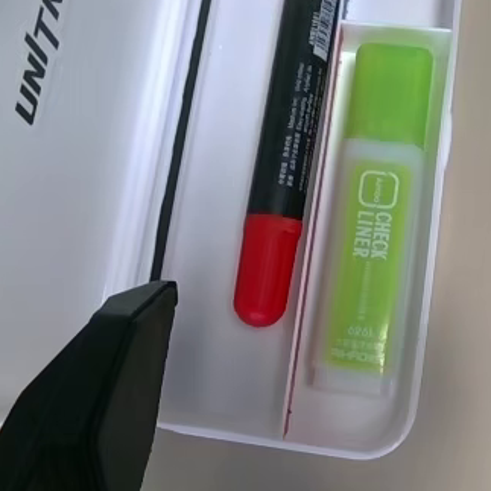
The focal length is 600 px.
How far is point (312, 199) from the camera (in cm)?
18.6
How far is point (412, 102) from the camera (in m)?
0.19
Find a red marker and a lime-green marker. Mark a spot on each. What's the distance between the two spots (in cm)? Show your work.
Red marker: pixel (304, 43), depth ≈ 18.9 cm
Lime-green marker: pixel (383, 157), depth ≈ 18.3 cm
Offset in the image plane ≈ 4.4 cm
Depth offset = 18.9 - 18.3 = 0.6 cm
Total distance = sqrt(offset in the image plane^2 + depth offset^2) = sqrt(4.4^2 + 0.6^2) = 4.4 cm
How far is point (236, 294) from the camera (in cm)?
18.2
